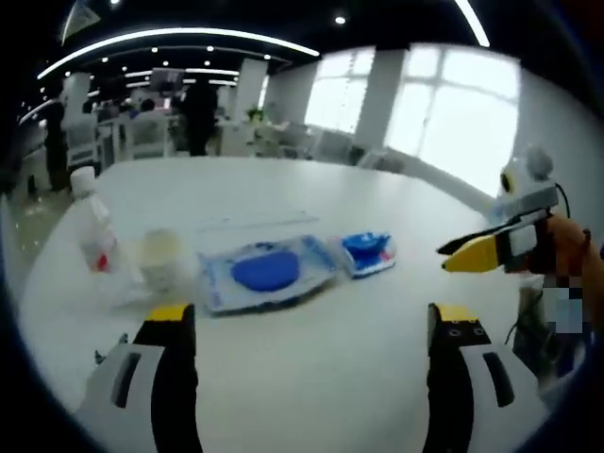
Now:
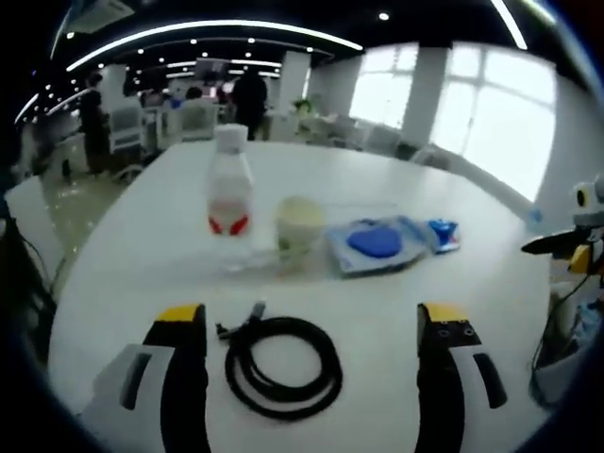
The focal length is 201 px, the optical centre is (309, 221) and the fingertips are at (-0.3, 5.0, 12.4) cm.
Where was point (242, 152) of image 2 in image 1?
[92, 193]
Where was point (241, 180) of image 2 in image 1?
[92, 220]
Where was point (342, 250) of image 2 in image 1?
[215, 285]
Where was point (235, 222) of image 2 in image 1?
[98, 260]
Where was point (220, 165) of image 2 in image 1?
[80, 209]
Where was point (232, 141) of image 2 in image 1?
[83, 185]
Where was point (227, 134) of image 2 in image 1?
[80, 179]
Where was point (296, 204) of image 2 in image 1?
[155, 239]
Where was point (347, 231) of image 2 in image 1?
[236, 259]
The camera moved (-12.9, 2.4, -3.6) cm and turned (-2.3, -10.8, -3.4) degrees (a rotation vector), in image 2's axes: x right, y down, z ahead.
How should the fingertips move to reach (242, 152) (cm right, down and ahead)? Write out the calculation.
In image 1: (92, 193)
Lens distortion: too large to triangulate
Estimated depth ~ 18.1 cm
Right of the camera ~ -6.6 cm
Down from the camera ~ -6.8 cm
From the fingertips = (right, down, depth) - fingertips = (-6.6, -6.8, 18.1) - (-0.3, 5.0, 12.4) = (-6.3, -11.8, 5.7) cm
If I closed now, would that point be between the fingertips? no
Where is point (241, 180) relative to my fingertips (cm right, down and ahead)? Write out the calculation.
In image 1: (92, 220)
Lens distortion: too large to triangulate
Estimated depth ~ 18.6 cm
Right of the camera ~ -6.7 cm
Down from the camera ~ -4.0 cm
From the fingertips = (right, down, depth) - fingertips = (-6.7, -4.0, 18.6) - (-0.3, 5.0, 12.4) = (-6.4, -9.0, 6.2) cm
If I closed now, would that point be between the fingertips? no
